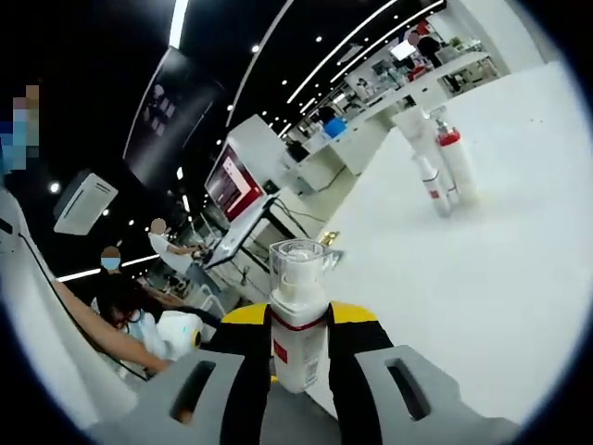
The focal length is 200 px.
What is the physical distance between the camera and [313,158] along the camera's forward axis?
372.5 centimetres

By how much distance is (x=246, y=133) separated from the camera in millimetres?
4502

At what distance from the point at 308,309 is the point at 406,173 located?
1.724 ft

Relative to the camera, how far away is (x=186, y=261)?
79.44 inches

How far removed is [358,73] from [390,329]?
248.17 inches

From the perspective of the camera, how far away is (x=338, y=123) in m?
2.880

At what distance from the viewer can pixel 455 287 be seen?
0.177 meters

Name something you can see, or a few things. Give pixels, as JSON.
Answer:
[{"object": "clear-capped bottle", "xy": [298, 324]}]

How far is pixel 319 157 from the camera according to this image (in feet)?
12.359

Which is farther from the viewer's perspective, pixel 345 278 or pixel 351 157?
pixel 351 157

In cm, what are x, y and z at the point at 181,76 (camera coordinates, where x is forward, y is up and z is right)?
(43.8, 48.0, -39.4)

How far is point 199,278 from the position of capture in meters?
2.052

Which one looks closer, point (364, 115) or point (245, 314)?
point (245, 314)

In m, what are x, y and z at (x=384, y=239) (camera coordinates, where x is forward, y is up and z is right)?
(0.366, -0.042, 0.174)

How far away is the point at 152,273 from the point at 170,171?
5806mm

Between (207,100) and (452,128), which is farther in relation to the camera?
(207,100)

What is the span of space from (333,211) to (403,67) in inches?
161.89

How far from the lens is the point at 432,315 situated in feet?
0.581
